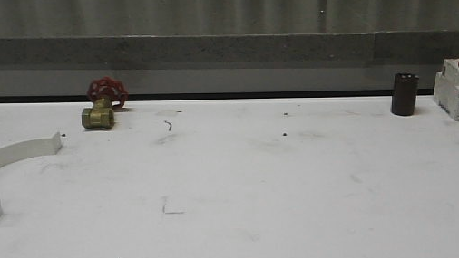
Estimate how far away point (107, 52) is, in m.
0.623
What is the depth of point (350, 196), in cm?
42.3
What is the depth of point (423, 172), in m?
0.463
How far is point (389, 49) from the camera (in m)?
0.625
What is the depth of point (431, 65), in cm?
65.2
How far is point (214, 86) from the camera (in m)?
0.663
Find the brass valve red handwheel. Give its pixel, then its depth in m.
(103, 90), 0.602 m
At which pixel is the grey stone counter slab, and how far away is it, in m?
(14, 23), 1.288 m
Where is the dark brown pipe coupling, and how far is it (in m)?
(405, 94), 0.577 m
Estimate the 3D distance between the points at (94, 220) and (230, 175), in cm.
14.0
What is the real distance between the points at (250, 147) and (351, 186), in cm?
13.6
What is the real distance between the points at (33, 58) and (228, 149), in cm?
32.7
